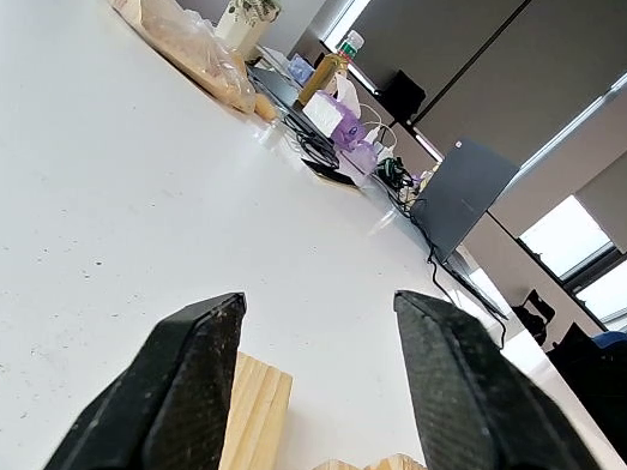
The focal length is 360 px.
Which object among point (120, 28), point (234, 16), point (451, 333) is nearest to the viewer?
point (451, 333)

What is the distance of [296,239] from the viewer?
32.7 cm

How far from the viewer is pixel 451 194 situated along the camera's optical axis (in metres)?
0.879

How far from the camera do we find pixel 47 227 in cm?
15.2

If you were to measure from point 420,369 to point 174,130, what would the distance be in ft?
0.986

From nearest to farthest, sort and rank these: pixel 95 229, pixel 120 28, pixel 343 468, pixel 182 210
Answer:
pixel 343 468, pixel 95 229, pixel 182 210, pixel 120 28

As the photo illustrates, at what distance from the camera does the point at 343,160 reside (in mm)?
891

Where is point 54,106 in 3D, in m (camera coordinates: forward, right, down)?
(0.222, -0.151, -0.074)

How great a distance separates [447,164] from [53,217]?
94.2cm

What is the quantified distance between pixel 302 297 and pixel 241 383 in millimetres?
127

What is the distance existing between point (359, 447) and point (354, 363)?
6.4 cm

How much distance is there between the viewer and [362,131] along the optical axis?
2.817 ft

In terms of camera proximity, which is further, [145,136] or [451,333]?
[145,136]

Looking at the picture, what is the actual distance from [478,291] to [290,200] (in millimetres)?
607

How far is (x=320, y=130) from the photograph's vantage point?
80.2cm

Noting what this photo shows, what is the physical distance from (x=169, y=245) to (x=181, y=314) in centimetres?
13.1

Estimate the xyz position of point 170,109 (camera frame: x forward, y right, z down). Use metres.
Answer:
(0.344, -0.129, -0.111)

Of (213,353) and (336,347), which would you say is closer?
(213,353)

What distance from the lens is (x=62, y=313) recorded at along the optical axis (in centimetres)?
12.7

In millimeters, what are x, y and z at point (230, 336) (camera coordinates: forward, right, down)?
(87, -20, 25)

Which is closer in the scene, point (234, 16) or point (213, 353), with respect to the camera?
point (213, 353)

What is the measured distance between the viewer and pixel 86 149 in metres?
0.211

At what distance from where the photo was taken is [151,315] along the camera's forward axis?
0.153 meters
